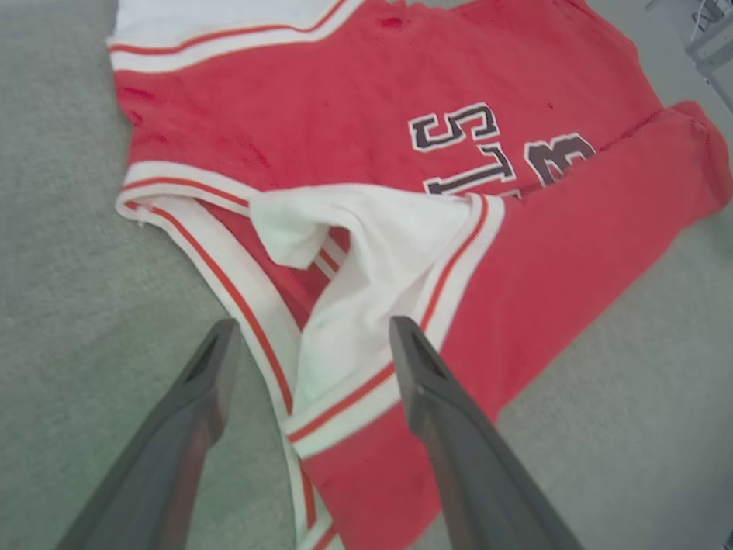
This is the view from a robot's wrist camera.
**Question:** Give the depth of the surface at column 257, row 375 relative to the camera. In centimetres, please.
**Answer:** 16.7 cm

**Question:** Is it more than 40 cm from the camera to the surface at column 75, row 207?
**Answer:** no

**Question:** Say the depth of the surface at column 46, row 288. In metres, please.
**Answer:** 0.151 m

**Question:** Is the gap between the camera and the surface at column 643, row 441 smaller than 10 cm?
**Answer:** no

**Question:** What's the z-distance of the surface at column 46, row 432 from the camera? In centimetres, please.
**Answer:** 13.2 cm

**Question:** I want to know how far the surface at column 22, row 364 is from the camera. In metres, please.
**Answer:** 0.137 m

